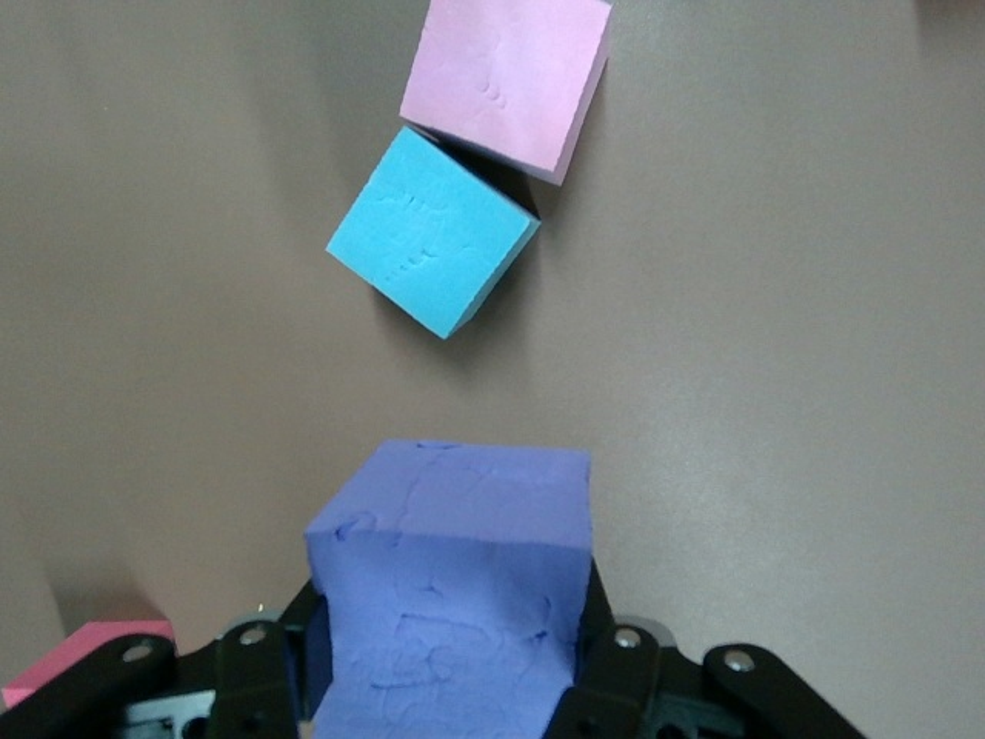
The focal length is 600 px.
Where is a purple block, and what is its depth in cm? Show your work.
Location: (450, 555)
Endpoints: (319, 589), (585, 589)
Apparent size = 585 - 319 = 266 px
Real size ≈ 5.8 cm
Distance from the camera = focal length × real size / apparent size = 600 × 5.8 / 266 = 13.1 cm
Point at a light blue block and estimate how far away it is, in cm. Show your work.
Location: (428, 234)
Endpoints: (386, 295), (472, 174)
Apparent size = √((472 - 386)² + (295 - 174)²) = 148 px
Real size ≈ 5.8 cm
Distance from the camera = focal length × real size / apparent size = 600 × 5.8 / 148 = 23.5 cm
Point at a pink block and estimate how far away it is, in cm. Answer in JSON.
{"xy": [508, 70], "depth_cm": 21.4}
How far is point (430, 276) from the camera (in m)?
0.237
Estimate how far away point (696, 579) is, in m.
0.314
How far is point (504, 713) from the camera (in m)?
0.127
